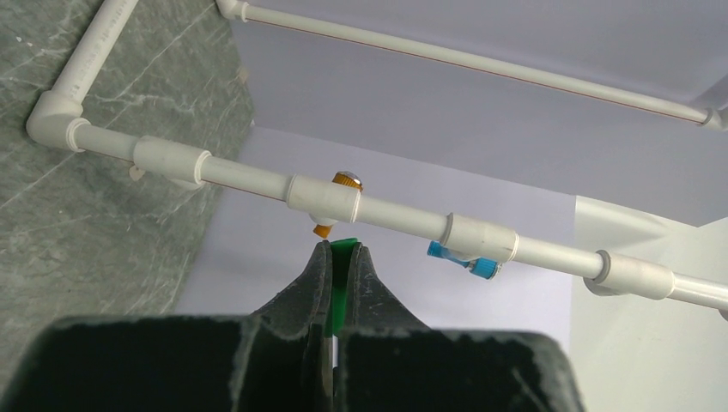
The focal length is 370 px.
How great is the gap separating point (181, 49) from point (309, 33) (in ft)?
0.708

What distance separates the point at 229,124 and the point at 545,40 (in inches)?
24.94

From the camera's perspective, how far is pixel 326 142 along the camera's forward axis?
0.989 m

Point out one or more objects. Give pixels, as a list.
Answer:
- green marker cap [342, 283]

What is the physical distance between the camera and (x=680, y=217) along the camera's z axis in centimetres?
96.3

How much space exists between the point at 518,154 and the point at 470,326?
0.416m

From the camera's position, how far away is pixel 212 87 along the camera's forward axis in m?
0.700

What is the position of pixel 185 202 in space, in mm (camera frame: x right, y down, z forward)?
(-332, -12, 692)

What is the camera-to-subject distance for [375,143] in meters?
0.962

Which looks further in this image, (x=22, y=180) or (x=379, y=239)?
(x=379, y=239)

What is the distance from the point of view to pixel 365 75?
0.748m

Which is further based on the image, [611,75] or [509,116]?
[509,116]

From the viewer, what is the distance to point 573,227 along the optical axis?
3.126 feet

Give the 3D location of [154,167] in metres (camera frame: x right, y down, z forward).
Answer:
(-0.194, -0.038, 0.342)

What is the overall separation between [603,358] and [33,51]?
3.822ft

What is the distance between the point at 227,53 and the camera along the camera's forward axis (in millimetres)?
726

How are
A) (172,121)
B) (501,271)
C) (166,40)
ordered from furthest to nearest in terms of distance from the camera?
1. (501,271)
2. (172,121)
3. (166,40)

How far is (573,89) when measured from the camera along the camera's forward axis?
63.7cm
